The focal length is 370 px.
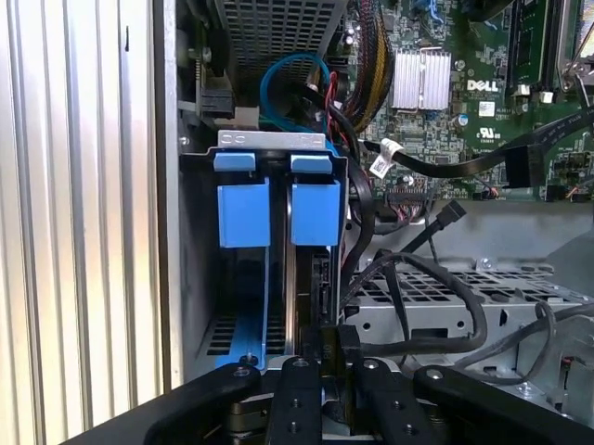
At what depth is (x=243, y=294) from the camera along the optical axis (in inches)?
11.92

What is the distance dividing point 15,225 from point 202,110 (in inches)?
9.06

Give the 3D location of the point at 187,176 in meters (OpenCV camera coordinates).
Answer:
(-0.045, -0.020, 0.150)

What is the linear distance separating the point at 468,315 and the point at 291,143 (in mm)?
164

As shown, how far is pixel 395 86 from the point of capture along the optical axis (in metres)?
0.28

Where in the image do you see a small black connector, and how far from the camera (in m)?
(332, 346), 0.153 m

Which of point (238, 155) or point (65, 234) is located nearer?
point (238, 155)

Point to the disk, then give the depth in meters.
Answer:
(316, 213), 0.155 meters

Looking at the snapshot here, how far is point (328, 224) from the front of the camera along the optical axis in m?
0.16

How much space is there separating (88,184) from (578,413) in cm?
35.1

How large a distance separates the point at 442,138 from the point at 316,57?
0.15 meters

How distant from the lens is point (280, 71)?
8.28 inches

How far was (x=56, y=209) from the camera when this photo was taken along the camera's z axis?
0.29 meters

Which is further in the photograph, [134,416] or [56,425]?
[56,425]

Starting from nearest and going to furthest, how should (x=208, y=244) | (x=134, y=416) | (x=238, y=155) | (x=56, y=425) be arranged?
1. (x=134, y=416)
2. (x=238, y=155)
3. (x=208, y=244)
4. (x=56, y=425)

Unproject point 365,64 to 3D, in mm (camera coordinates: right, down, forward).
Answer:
(39, -94, 211)

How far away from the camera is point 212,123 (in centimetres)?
17.7

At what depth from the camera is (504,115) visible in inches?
11.62

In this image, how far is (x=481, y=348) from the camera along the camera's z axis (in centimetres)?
22.9
